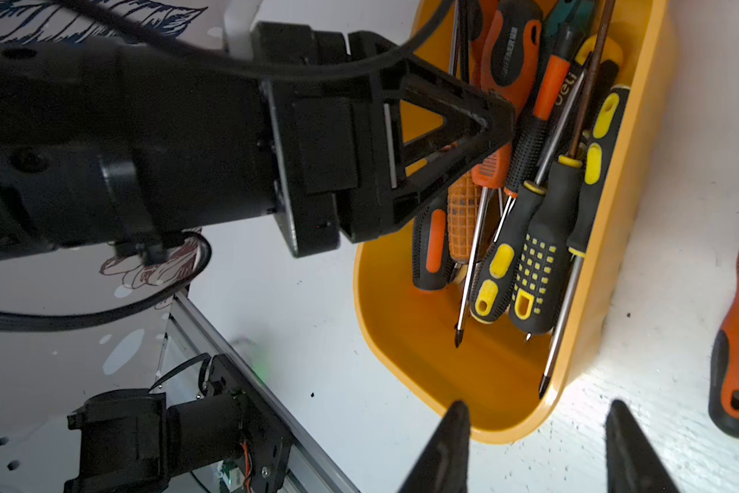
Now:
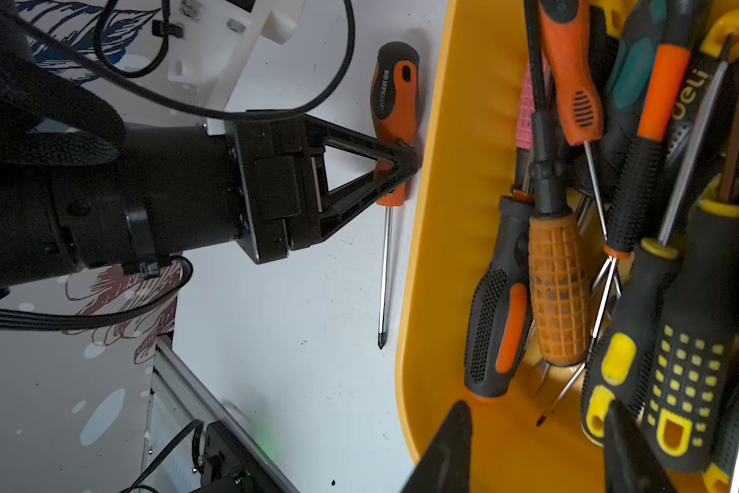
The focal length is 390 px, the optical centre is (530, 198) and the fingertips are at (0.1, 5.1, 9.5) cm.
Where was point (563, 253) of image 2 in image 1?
[466, 184]
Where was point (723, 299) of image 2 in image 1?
[562, 218]
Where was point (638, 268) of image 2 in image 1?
[520, 200]
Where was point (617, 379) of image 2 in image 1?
[499, 275]
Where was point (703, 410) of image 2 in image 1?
[542, 289]
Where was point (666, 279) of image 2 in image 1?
[536, 207]
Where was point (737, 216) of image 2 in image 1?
[577, 166]
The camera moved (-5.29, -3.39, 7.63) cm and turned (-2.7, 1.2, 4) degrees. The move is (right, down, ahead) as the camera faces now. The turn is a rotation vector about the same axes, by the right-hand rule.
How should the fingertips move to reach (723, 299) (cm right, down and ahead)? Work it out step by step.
Match in image 1: (562, 218)
Lens distortion: small
Corrected for the turn = (562, 218) rotated by (2.7, -1.2, -4) degrees = (554, 198)
Shift in x = 554 - 723 = -169 px
Pixels from centre = 554 - 530 = 24 px
Depth = (focal length * move right - pixels from centre * move ahead) / shift = (390 * (-5.29) - 24 * 7.63) / (-169) = (-2063.1 - 183.12) / (-169) = -2246.22 / (-169) = 13.3 cm
Right of the camera ~ 6.6 cm
Down from the camera ~ 3.2 cm
From the fingertips = (right, down, depth) - fingertips = (6.6, 3.2, 13.3) - (0.1, 5.1, 9.5) = (6.5, -1.9, 3.8) cm
Between the fingers? no
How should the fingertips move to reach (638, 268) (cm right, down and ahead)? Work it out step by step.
Match in image 1: (520, 200)
Lens distortion: small
Corrected for the turn = (520, 200) rotated by (2.7, -1.2, -4) degrees = (511, 183)
Shift in x = 511 - 638 = -127 px
Pixels from centre = 511 - 530 = -19 px
Depth = (focal length * move right - pixels from centre * move ahead) / shift = (390 * (-5.29) - (-19) * 7.63) / (-127) = (-2063.1 - (-144.97)) / (-127) = -1918.13 / (-127) = 15.1 cm
Right of the camera ~ 4.2 cm
Down from the camera ~ 2.5 cm
From the fingertips = (right, down, depth) - fingertips = (4.2, 2.5, 15.1) - (0.1, 5.1, 9.5) = (4.1, -2.6, 5.6) cm
Between the fingers? no
